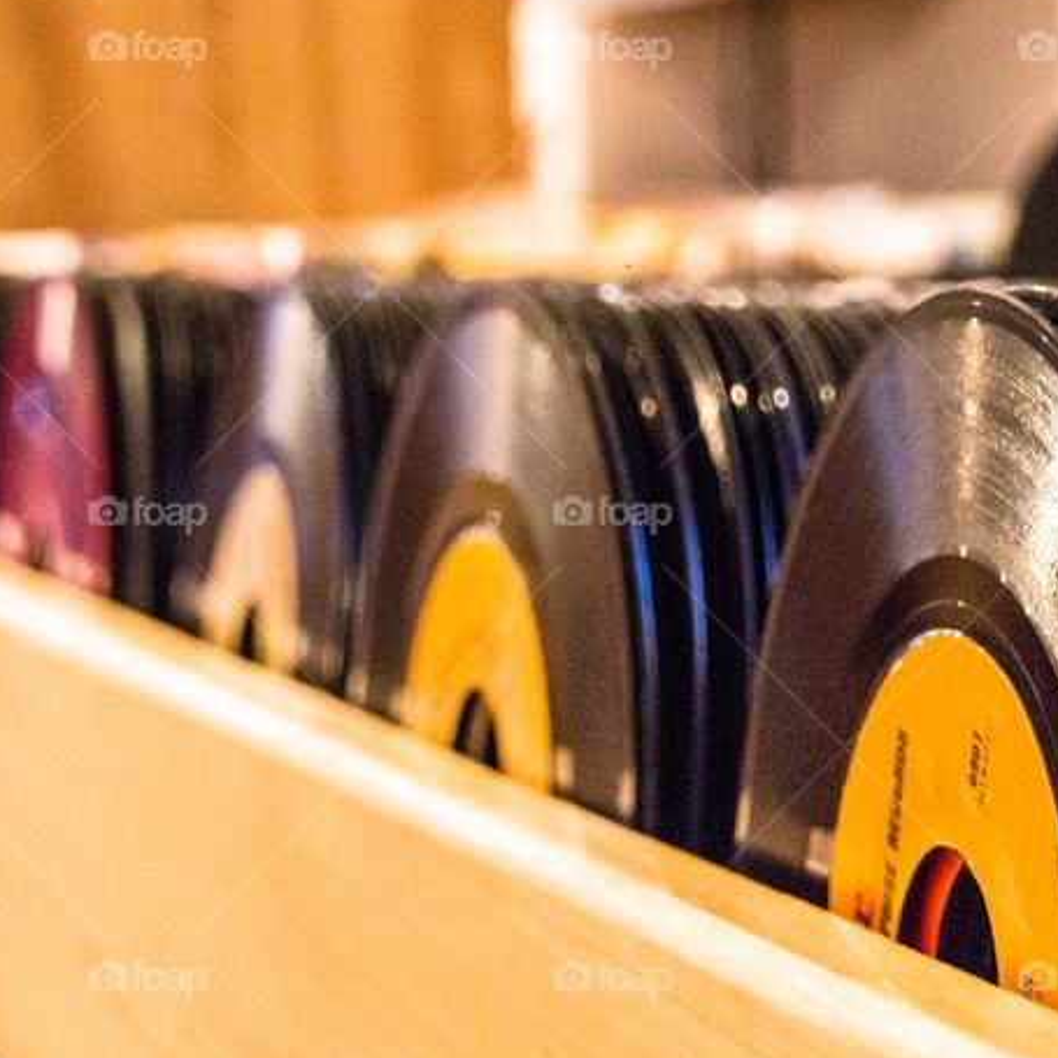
### Report the point-to-point distance between point 126,1021 and point 780,742. (Unit: centimetres) Tell me briefly.
Straight line: 17.5 cm.

### Depth check: is point 508,921 in front of point 126,1021 from the camera's point of view? Yes or no?
Yes.

### Estimate the distance from the camera to the yellow record label at 956,817. (Unit: centimetres) Answer in a sentence.
I'd estimate 46.7 cm.

